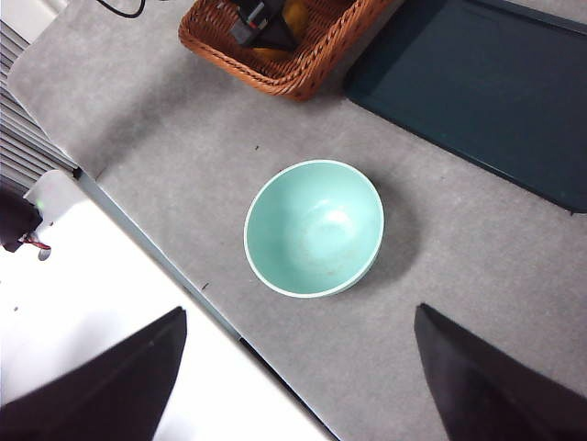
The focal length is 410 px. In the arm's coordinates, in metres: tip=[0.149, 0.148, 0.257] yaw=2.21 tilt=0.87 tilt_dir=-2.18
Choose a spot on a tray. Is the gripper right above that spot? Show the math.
Tray: at (476, 83)
Where the gripper would land: (406, 380)
Error right in the image ~ 0.092 m
Error up in the image ~ 0.259 m
Image right, in the arm's axes = (cos(yaw), sin(yaw)) = (cos(2.21), sin(2.21)) = (-0.597, 0.803)
Image up, in the arm's axes = (-sin(yaw), cos(yaw)) = (-0.803, -0.597)
Move = error right * image right + error up * image up = 0.092 * (-0.597, 0.803) + 0.259 * (-0.803, -0.597) = (-0.263, -0.081) m
New position = tip + move = (0.149, 0.148) + (-0.263, -0.081) = (-0.114, 0.067) m
Length of the move = sqrt((-0.263)**2 + (-0.081)**2) = 0.275 m
Lined up (within 0.02 m)? 0.275 >= 0.02, so no
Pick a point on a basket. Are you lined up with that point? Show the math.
Basket: at (310, 75)
Where the gripper would land: (406, 380)
Error right in the image ~ -0.054 m
Error up in the image ~ 0.266 m
Image right, in the arm's axes = (cos(yaw), sin(yaw)) = (cos(2.21), sin(2.21)) = (-0.597, 0.803)
Image up, in the arm's axes = (-sin(yaw), cos(yaw)) = (-0.803, -0.597)
Move = error right * image right + error up * image up = -0.054 * (-0.597, 0.803) + 0.266 * (-0.803, -0.597) = (-0.181, -0.202) m
New position = tip + move = (0.149, 0.148) + (-0.181, -0.202) = (-0.032, -0.054) m
Length of the move = sqrt((-0.181)**2 + (-0.202)**2) = 0.271 m
Lined up (within 0.02 m)? 0.271 >= 0.02, so no
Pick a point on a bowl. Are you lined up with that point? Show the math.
Bowl: at (315, 228)
Where the gripper would land: (406, 380)
Error right in the image ~ -0.071 m
Error up in the image ~ 0.135 m
Image right, in the arm's axes = (cos(yaw), sin(yaw)) = (cos(2.21), sin(2.21)) = (-0.597, 0.803)
Image up, in the arm's axes = (-sin(yaw), cos(yaw)) = (-0.803, -0.597)
Move = error right * image right + error up * image up = -0.071 * (-0.597, 0.803) + 0.135 * (-0.803, -0.597) = (-0.066, -0.138) m
New position = tip + move = (0.149, 0.148) + (-0.066, -0.138) = (0.083, 0.010) m
Length of the move = sqrt((-0.066)**2 + (-0.138)**2) = 0.153 m
Lined up (within 0.02 m)? 0.153 >= 0.02, so no
